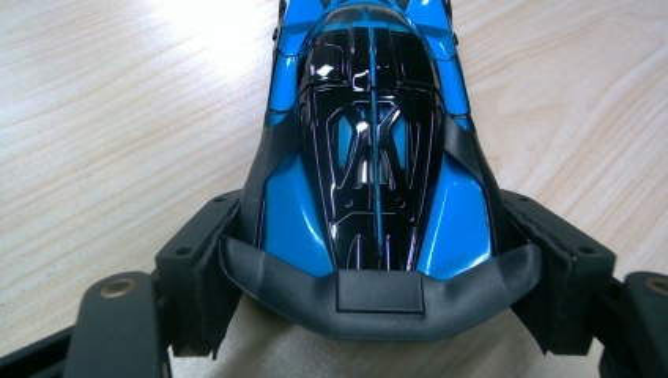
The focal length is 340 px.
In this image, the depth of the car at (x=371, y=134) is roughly 7.7 centimetres.
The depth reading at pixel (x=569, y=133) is 13.1 centimetres.
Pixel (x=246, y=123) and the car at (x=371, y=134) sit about 7.1 centimetres from each other.
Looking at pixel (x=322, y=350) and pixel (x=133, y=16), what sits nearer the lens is pixel (x=322, y=350).
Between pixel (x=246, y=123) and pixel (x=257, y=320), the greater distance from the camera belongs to pixel (x=246, y=123).
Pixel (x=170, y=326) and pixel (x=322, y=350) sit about 4.5 centimetres from each other.
